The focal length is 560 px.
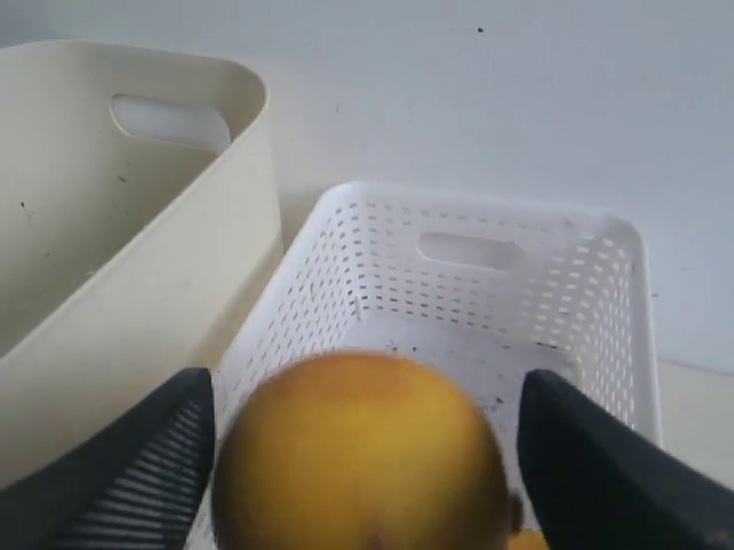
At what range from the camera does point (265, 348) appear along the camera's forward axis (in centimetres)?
22.3

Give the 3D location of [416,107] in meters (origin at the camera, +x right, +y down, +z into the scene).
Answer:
(0.024, -0.065, 0.254)

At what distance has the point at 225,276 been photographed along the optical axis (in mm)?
229

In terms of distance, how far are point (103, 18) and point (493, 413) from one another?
0.893 feet

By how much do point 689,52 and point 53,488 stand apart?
22.8 cm

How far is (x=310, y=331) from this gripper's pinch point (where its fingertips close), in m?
0.148

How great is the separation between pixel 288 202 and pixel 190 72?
3.26 inches

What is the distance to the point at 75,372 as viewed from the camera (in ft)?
0.526

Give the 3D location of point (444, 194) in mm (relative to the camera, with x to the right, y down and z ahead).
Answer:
(39, -28, 271)

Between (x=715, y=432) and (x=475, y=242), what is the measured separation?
140 millimetres

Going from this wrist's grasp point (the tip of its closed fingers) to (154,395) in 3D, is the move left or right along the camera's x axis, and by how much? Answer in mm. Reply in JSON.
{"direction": "left", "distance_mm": 39}

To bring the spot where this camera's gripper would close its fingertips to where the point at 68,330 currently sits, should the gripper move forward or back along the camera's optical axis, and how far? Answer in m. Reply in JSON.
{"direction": "forward", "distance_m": 0.033}

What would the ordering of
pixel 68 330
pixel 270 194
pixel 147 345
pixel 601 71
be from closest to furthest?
pixel 68 330 < pixel 147 345 < pixel 601 71 < pixel 270 194

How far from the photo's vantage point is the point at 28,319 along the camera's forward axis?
33.4 centimetres

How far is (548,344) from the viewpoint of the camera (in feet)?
0.982

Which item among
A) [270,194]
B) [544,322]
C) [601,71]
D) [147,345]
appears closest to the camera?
[147,345]

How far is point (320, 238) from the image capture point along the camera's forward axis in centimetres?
26.9

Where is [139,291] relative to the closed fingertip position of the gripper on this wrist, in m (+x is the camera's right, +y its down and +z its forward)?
(-0.072, -0.022, 0.057)

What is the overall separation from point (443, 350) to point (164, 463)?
0.742 feet

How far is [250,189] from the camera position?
23.1 centimetres

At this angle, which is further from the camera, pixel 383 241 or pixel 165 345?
pixel 383 241

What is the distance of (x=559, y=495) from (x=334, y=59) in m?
0.206

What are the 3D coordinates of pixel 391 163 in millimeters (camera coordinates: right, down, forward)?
(13, -44, 277)

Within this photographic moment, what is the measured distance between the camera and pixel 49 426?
6.20 inches

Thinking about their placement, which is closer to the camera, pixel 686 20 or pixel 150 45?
pixel 686 20

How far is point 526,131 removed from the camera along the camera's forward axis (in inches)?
9.58

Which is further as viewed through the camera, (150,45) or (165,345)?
(150,45)
